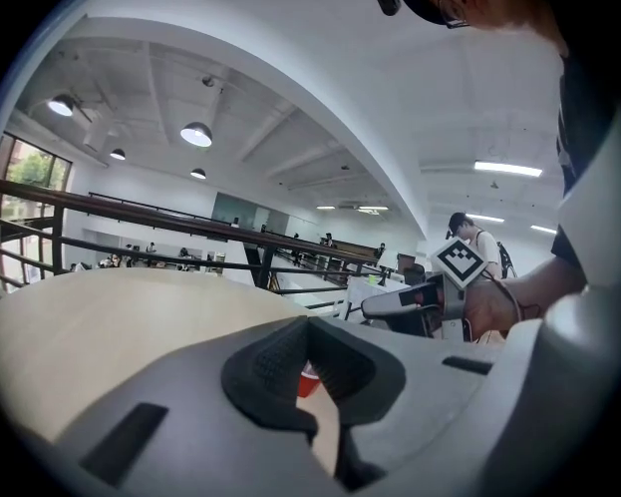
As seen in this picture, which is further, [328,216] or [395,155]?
[328,216]

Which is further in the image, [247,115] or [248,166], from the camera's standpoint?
[248,166]

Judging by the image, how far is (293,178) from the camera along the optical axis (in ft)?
19.761

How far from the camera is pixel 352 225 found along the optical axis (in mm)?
6499

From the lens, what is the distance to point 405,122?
1.997 m

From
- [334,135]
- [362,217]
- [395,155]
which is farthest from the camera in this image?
[362,217]

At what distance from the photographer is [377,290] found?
126.7 centimetres

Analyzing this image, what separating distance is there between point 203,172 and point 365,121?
465.5 cm

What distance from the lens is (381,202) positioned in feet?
18.198

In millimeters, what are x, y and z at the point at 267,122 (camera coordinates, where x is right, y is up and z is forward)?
(-1037, 3083, 2941)

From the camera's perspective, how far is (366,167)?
1759 millimetres

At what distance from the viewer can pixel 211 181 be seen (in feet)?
15.836

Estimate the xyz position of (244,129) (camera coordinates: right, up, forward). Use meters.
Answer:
(-1.791, 3.264, 3.258)

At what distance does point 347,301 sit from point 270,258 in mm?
924

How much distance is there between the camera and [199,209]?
493.5 cm

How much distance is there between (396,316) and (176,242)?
6.858 metres

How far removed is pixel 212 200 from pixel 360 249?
6.394 metres

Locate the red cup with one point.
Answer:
(306, 381)
